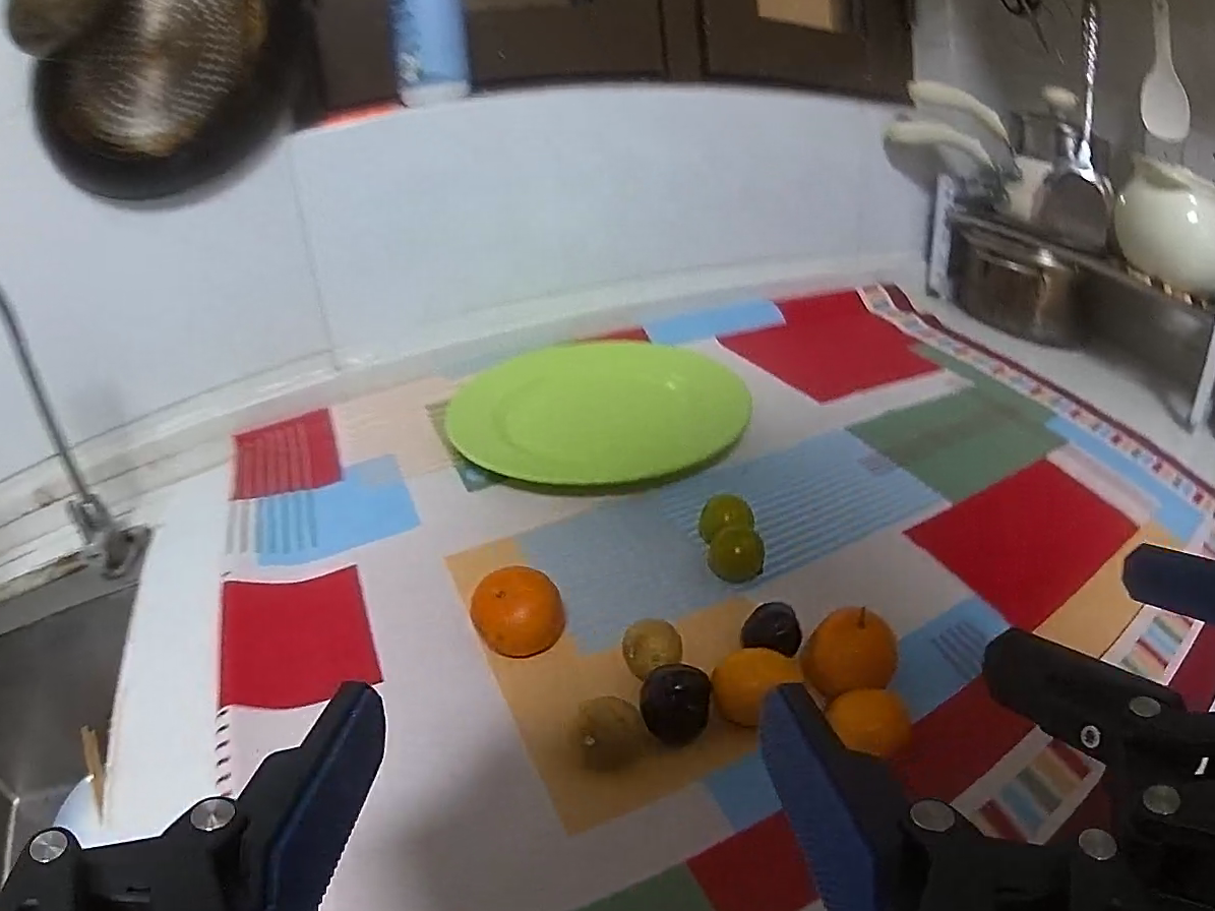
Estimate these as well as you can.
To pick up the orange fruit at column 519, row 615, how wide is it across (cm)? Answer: 4.0
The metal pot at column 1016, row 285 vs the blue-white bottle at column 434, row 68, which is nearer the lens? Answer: blue-white bottle
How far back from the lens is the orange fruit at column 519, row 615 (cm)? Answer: 26.8
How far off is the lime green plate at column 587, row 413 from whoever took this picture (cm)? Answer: 45.9
